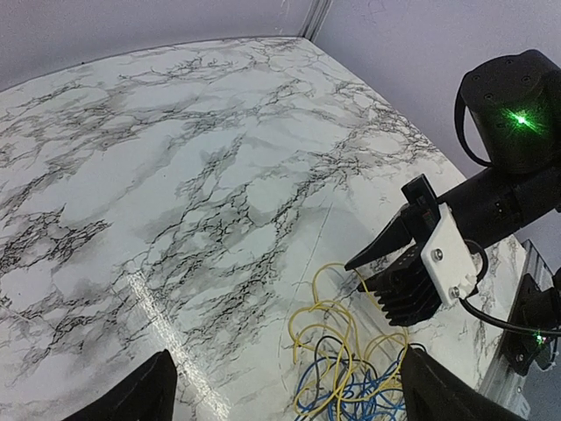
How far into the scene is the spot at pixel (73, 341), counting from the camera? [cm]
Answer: ~17.8 cm
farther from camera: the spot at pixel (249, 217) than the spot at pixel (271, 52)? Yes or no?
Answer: No
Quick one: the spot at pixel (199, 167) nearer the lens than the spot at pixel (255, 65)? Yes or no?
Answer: Yes
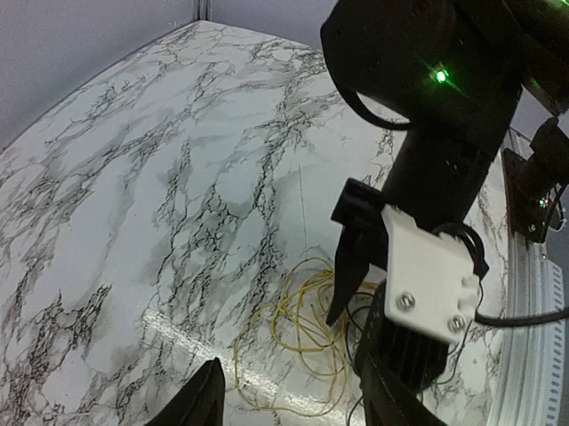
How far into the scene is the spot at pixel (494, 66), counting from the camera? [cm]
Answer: ~10.0 cm
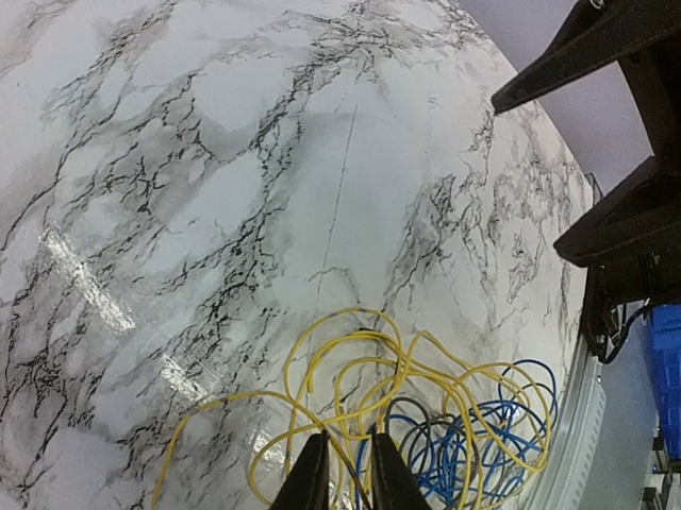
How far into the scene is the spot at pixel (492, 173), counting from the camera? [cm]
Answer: ~27.8 cm
